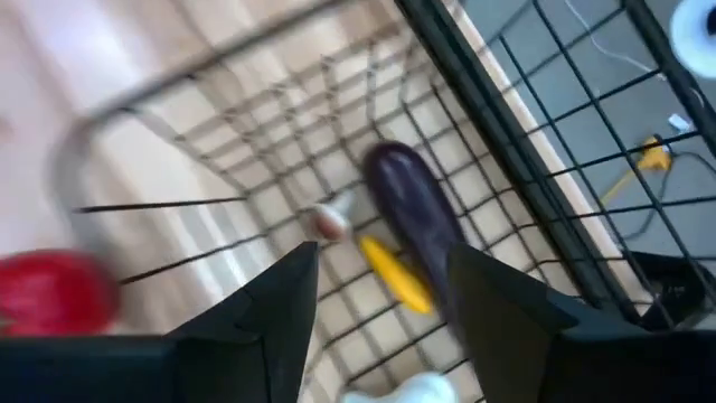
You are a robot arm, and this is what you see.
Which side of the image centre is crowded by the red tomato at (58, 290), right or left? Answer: Left
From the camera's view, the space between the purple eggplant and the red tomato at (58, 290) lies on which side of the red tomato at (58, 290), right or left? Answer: Right
